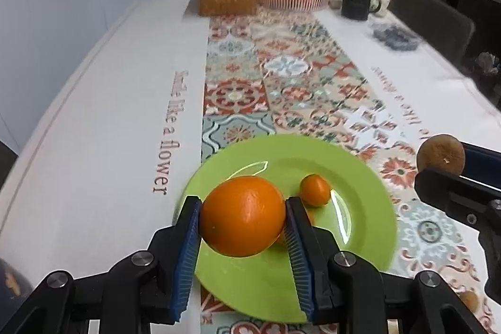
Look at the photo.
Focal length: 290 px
depth reading for the small orange located at column 315, row 189: 27.9cm
grip width for the small orange located at column 315, row 189: 3.2cm
closest between the kiwi located at column 440, row 153 and the dark mug located at column 357, row 1: the kiwi
